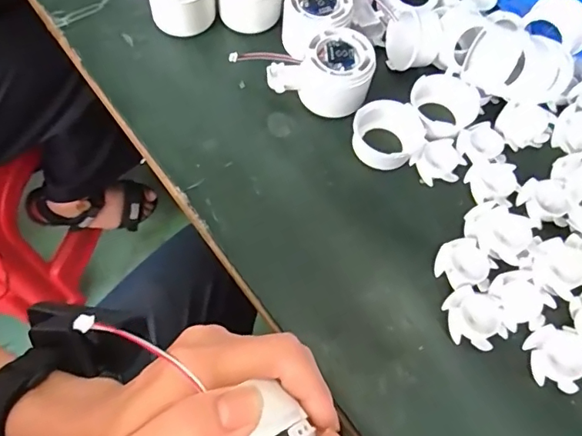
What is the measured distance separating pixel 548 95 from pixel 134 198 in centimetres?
79.1

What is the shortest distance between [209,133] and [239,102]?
4.0 centimetres

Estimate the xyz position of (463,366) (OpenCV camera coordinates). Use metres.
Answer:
(0.113, 0.098, 0.343)

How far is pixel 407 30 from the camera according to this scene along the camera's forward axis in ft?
1.39

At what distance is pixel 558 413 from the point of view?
337 millimetres

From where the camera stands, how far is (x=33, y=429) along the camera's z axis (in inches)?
9.15

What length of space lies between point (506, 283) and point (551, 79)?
169 millimetres

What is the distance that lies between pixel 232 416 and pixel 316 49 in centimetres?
29.8

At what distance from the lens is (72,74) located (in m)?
0.59

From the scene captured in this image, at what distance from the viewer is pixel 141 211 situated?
1.00 metres

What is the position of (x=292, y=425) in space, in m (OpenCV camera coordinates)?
(0.000, 0.080, 0.197)

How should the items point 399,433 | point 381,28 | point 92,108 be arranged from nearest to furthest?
point 399,433 < point 381,28 < point 92,108

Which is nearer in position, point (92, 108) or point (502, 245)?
point (502, 245)

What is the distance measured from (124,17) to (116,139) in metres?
0.35

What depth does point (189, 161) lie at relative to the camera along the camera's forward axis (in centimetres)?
39.1

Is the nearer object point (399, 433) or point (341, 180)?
point (399, 433)

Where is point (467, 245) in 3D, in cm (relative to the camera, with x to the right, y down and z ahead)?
(12.7, 1.9, 36.9)

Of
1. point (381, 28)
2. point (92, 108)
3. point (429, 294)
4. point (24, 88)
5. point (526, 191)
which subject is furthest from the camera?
point (92, 108)

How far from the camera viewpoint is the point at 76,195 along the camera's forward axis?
2.849ft

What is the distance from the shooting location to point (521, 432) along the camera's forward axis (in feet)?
1.09

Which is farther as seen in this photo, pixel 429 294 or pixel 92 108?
pixel 92 108

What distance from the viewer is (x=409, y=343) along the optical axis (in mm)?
347
